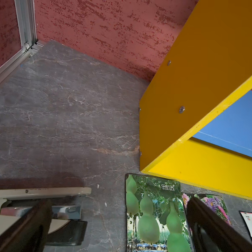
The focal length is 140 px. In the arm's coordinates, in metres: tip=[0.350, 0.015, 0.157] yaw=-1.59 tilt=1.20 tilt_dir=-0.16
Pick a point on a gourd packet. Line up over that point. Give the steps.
Gourd packet: at (154, 215)
Where the gripper would land: (86, 228)
Gap right in the picture: about 0.117 m
Gap up in the picture: about 0.022 m
Picture right, in the arm's axes = (cos(yaw), sin(yaw)) = (cos(-1.59), sin(-1.59)) = (-0.019, -1.000)
Picture up, in the arm's axes = (-sin(yaw), cos(yaw)) = (1.000, -0.019)
Move = gap right * picture right + gap up * picture up = 0.117 * (-0.019, -1.000) + 0.022 * (1.000, -0.019) = (0.020, -0.117) m
Target = tip + move = (0.350, 0.015) + (0.020, -0.117) = (0.370, -0.102) m
Distance to move = sqrt(0.020^2 + (-0.117)^2) = 0.119 m
Lined up before moving (within 0.02 m)? 0.119 >= 0.02, so no
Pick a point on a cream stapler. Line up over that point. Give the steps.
Cream stapler: at (12, 209)
Where the gripper would land: (86, 228)
Gap right in the picture: about -0.090 m
Gap up in the picture: about 0.014 m
Picture right, in the arm's axes = (cos(yaw), sin(yaw)) = (cos(-1.59), sin(-1.59)) = (-0.019, -1.000)
Picture up, in the arm's axes = (-sin(yaw), cos(yaw)) = (1.000, -0.019)
Move = gap right * picture right + gap up * picture up = -0.090 * (-0.019, -1.000) + 0.014 * (1.000, -0.019) = (0.016, 0.090) m
Target = tip + move = (0.350, 0.015) + (0.016, 0.090) = (0.366, 0.105) m
Distance to move = sqrt(0.016^2 + 0.090^2) = 0.091 m
Lined up before moving (within 0.02 m)? 0.091 >= 0.02, so no
